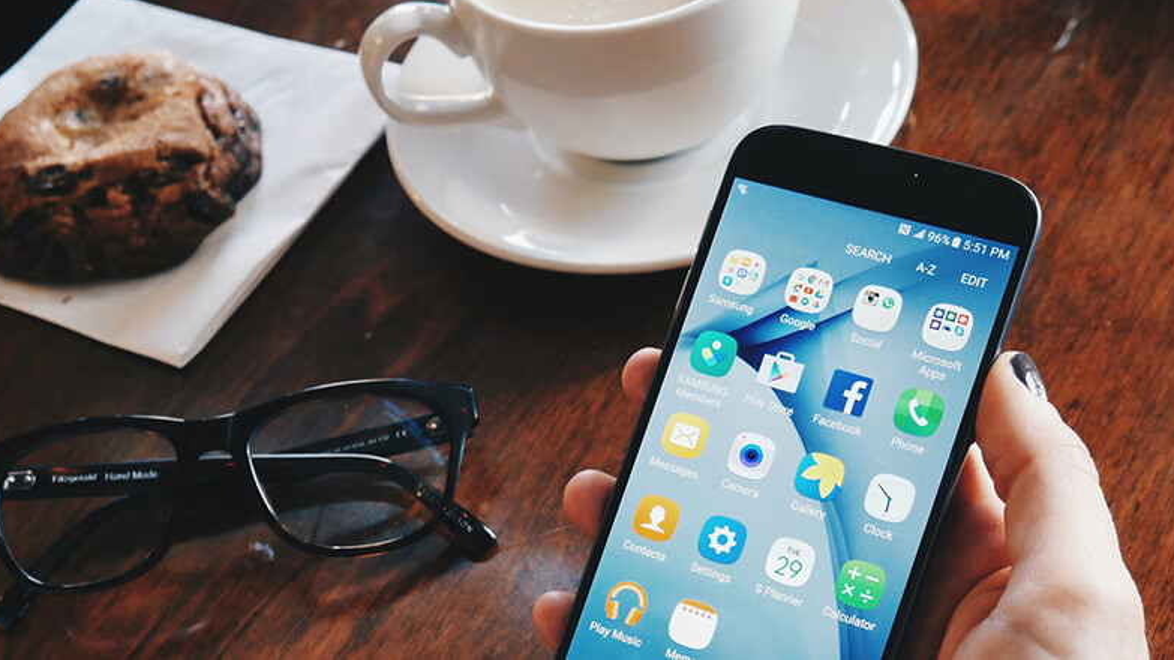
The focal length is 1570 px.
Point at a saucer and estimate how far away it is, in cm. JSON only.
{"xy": [666, 192], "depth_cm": 46.3}
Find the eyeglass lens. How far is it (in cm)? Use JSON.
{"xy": [353, 483], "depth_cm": 42.4}
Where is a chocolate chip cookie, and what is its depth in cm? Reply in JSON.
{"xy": [111, 171], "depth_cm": 45.8}
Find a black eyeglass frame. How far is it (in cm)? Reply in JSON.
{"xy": [240, 453], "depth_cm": 41.7}
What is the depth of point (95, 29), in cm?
55.1
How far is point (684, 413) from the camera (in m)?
0.376
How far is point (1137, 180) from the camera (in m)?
0.447
